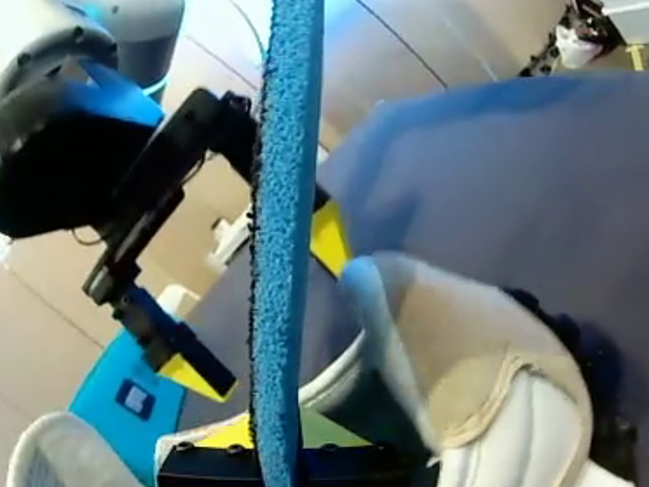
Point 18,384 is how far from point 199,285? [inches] 57.9 in.
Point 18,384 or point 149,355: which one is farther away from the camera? Point 18,384.
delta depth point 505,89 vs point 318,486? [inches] 12.3 in.
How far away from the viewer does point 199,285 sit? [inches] 101.0 in.
